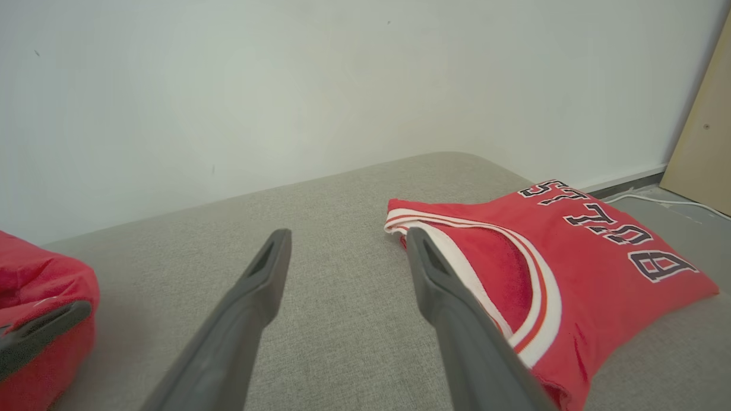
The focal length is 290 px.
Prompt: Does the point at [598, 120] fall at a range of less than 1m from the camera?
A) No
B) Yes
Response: B

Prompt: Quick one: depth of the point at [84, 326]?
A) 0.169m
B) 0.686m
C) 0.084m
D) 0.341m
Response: A

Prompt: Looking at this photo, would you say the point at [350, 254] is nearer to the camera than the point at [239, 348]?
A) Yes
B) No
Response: B

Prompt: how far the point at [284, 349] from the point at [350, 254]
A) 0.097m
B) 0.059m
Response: A

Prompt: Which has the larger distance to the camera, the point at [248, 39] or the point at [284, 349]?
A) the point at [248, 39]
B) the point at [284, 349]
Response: A

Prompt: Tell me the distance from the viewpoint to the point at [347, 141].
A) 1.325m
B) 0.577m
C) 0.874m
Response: B

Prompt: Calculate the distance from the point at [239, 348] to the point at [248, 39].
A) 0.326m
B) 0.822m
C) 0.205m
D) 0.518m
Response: D

